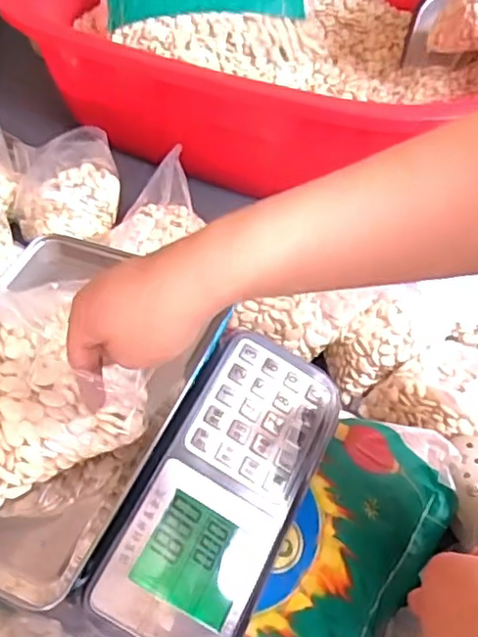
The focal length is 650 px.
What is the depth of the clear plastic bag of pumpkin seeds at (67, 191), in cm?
97.8
